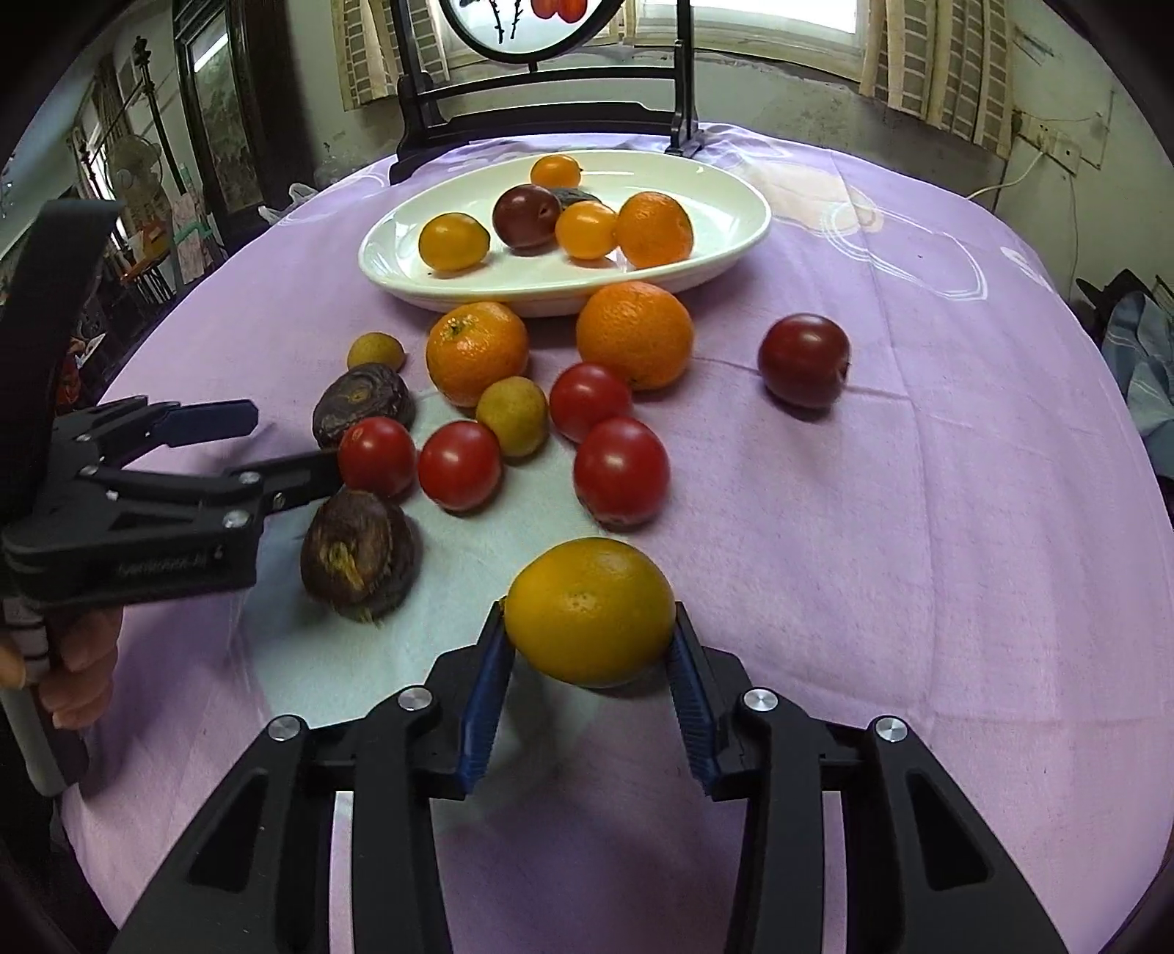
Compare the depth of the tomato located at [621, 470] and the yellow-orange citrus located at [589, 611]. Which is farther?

the tomato

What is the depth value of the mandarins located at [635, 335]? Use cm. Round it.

15 centimetres

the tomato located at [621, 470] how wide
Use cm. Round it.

3 centimetres

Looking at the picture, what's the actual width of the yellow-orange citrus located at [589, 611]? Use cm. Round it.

4 centimetres

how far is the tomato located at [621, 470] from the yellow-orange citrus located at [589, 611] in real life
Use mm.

48 millimetres

